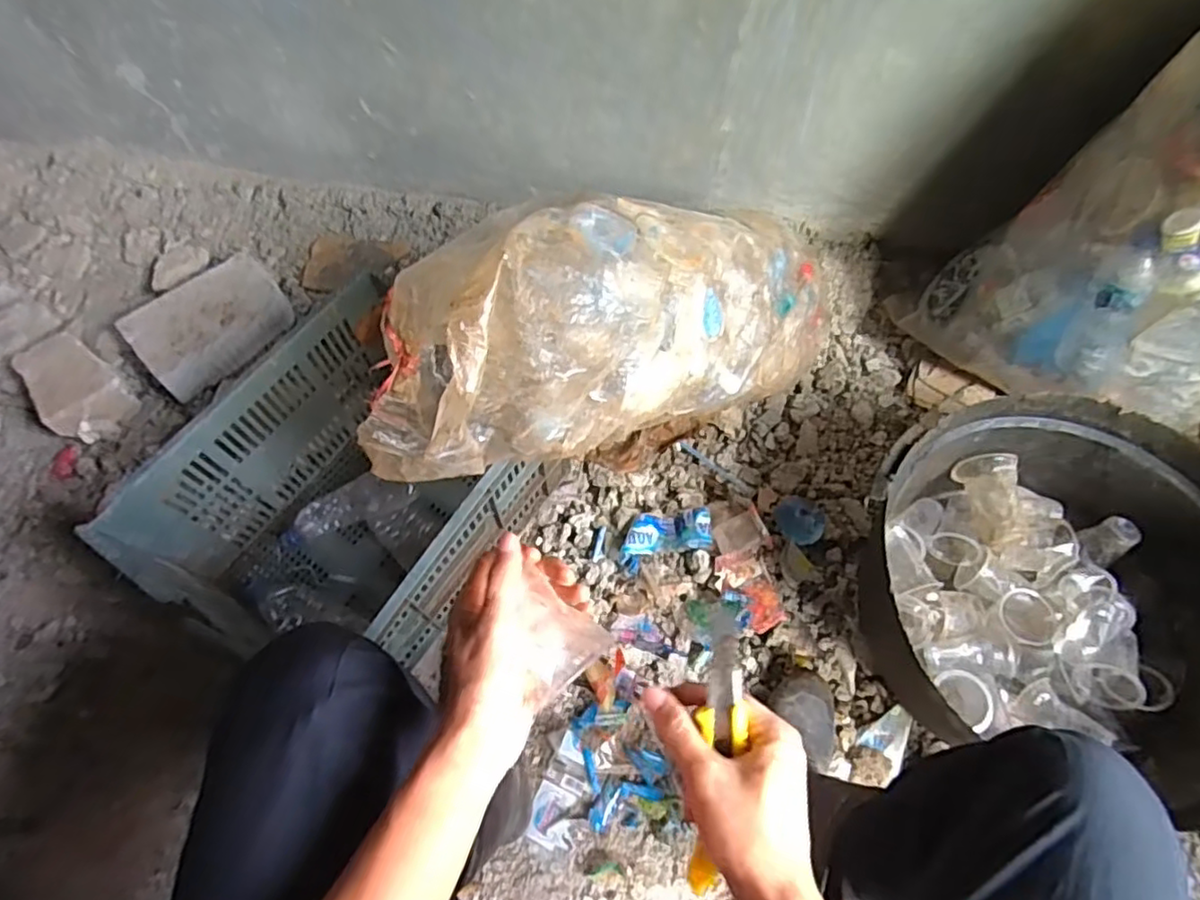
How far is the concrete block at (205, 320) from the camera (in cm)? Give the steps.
Opposite edges: (144, 366), (277, 282)
Physical span: about 28.6 cm
Span in the image = sqrt((277 - 144)^2 + (366 - 282)^2) = 157 px
Focal length: about 650 px
Depth = focal length * physical span / span in the image = 650 * 28.6 / 157 = 118.4 cm
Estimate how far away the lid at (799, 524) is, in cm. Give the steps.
Opposite edges: (772, 519), (826, 519)
Physical span: about 8.5 cm
Span in the image = 826 - 772 = 54 px
Depth = focal length * physical span / span in the image = 650 * 8.5 / 54 = 102.3 cm
